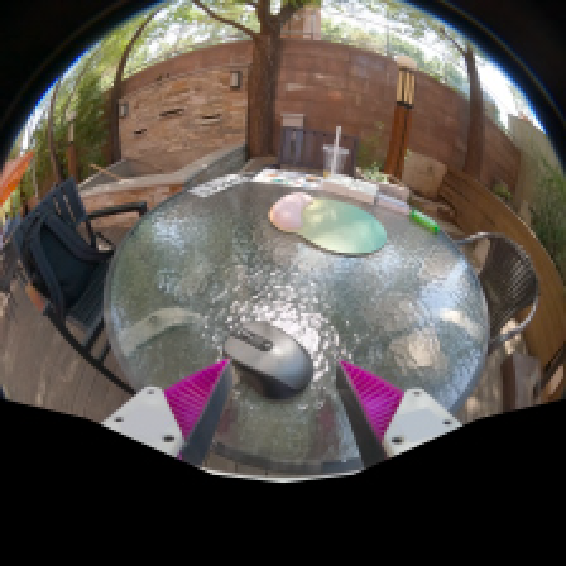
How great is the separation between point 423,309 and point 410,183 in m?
3.604

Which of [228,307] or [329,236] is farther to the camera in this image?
[329,236]

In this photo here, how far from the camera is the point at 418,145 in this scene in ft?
8.250

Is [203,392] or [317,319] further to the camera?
[317,319]

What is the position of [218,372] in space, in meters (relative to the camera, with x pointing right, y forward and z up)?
(-0.039, 0.121, -0.054)

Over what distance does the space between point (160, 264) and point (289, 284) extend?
207mm

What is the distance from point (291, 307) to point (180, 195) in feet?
1.491

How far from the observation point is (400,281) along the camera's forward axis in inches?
12.64

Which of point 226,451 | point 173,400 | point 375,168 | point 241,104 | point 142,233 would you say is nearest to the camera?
point 173,400

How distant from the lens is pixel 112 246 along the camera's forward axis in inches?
31.40

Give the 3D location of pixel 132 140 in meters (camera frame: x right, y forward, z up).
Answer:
(-2.774, 2.634, 2.614)

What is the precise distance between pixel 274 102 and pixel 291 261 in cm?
338.2

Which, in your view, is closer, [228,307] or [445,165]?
[228,307]

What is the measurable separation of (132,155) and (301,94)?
124.41 inches

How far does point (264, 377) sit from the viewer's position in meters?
0.176

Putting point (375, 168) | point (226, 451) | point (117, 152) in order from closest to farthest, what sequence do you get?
point (226, 451) → point (375, 168) → point (117, 152)

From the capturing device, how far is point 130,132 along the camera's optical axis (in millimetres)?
2516

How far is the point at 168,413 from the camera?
0.074 meters

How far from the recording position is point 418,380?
20.0cm

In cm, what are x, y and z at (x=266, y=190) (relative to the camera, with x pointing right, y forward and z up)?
(-4.4, 54.7, 24.1)

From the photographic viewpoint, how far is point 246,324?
0.224 m

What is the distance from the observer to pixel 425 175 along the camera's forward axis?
107.42 inches

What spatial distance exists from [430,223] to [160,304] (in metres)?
0.627
